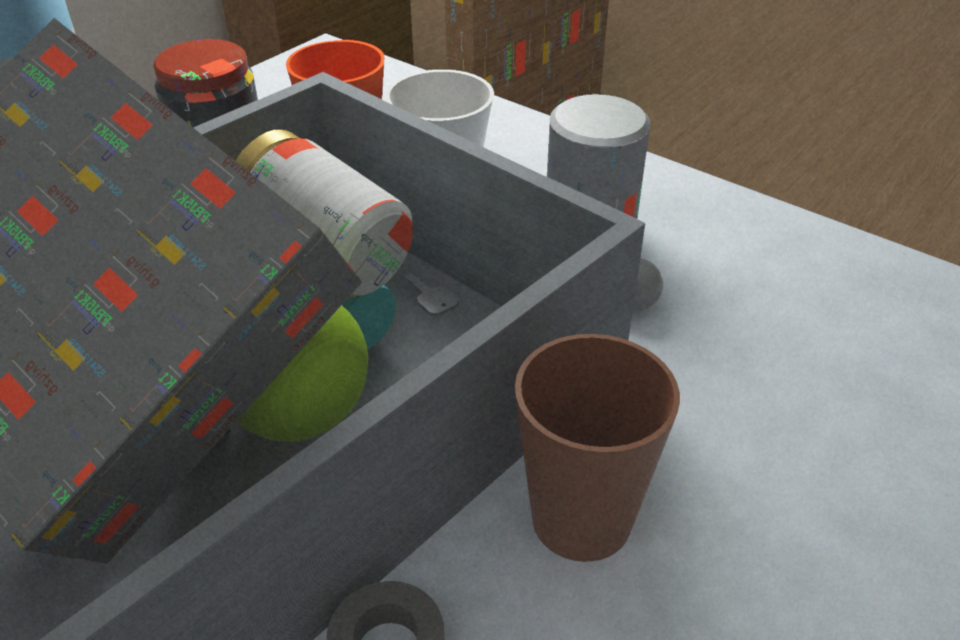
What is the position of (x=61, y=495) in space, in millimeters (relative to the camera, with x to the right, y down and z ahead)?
(-174, 73, 369)

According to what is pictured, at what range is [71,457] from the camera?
1.229 feet

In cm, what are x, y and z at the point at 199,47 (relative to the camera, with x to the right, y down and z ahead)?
(-24.0, -23.3, 75.8)

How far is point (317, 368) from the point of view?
17.77 inches

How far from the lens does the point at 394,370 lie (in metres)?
0.605

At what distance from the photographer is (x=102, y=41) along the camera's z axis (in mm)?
2278

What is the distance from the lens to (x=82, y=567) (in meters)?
0.490

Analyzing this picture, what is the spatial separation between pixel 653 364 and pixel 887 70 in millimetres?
2929

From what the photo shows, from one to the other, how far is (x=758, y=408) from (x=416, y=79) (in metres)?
0.406

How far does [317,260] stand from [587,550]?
8.59 inches

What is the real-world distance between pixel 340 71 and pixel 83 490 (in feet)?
1.696

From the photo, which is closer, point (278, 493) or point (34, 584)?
point (278, 493)

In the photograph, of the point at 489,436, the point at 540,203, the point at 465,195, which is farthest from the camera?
the point at 465,195

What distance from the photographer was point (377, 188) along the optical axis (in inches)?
21.56

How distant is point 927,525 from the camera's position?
1.680 feet

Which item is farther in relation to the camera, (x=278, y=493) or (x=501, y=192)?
(x=501, y=192)

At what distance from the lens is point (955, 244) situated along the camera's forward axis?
7.310 feet
